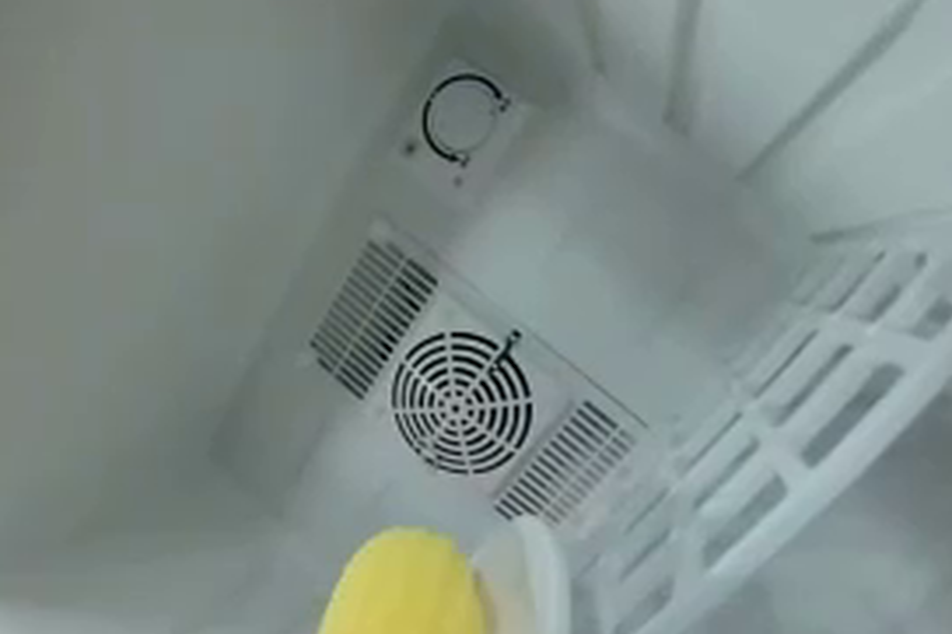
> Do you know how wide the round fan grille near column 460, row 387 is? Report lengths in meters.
0.078 meters
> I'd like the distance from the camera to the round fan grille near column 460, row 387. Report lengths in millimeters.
280 millimeters
